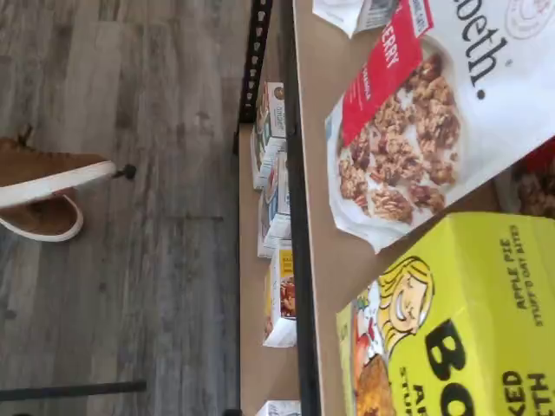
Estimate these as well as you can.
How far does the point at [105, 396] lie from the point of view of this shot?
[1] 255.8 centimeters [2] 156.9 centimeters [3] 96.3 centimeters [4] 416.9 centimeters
3
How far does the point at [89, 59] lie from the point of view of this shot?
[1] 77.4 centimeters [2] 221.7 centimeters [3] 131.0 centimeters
3
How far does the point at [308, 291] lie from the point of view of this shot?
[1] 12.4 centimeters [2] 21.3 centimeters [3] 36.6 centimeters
3
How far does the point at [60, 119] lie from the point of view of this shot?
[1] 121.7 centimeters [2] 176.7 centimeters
1
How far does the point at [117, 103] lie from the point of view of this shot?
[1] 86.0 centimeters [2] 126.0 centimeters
2
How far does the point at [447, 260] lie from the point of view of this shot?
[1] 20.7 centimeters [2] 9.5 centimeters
1
